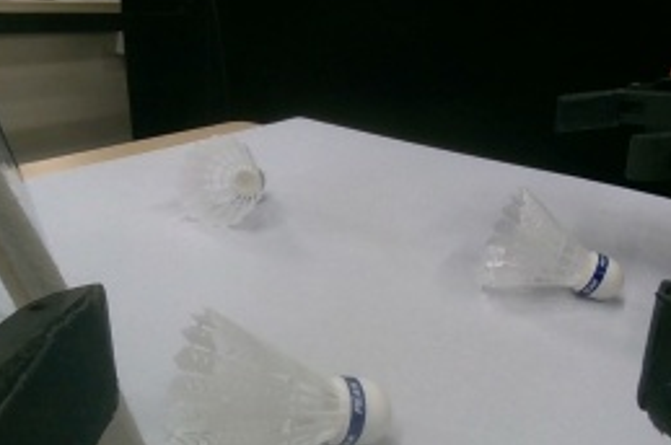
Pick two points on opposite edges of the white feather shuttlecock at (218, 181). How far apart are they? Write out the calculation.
True size ≈ 5.8 cm
Endpoints: (182, 181), (262, 181)
Apparent size = 262 - 182 = 80 px
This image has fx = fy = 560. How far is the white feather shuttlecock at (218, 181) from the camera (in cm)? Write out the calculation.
Distance from the camera = focal length × true size / apparent size = 560 × 5.8 / 80 = 40.6 cm
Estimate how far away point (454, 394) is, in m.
0.249
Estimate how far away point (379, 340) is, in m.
0.284
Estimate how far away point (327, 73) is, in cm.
106.5
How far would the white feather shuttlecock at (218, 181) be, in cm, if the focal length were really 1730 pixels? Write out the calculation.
Distance from the camera = focal length × true size / apparent size = 1730 × 5.8 / 80 = 125.4 cm
